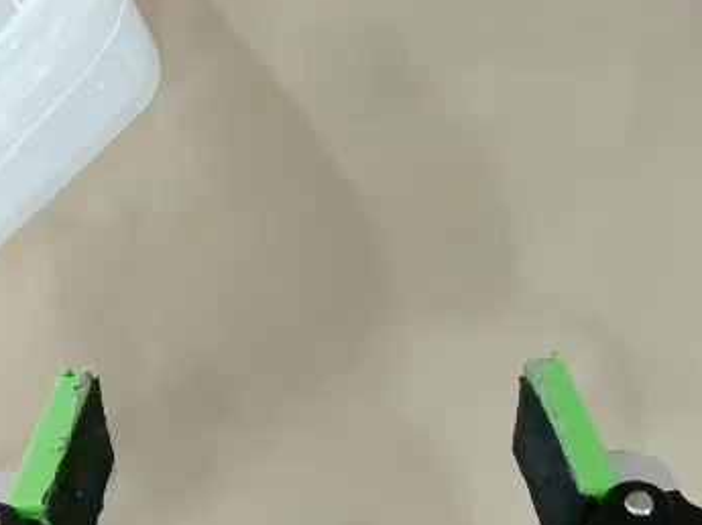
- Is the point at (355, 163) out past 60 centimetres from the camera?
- No.
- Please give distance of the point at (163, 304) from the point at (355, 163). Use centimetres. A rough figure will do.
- My estimate is 8 centimetres.
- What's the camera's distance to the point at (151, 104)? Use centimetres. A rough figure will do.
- Roughly 25 centimetres from the viewpoint.
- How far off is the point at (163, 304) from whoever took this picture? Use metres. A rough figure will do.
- It's roughly 0.25 metres from the lens.
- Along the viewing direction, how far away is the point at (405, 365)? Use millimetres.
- 243 millimetres, roughly.
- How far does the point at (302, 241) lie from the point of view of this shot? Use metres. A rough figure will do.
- The depth is 0.25 metres.
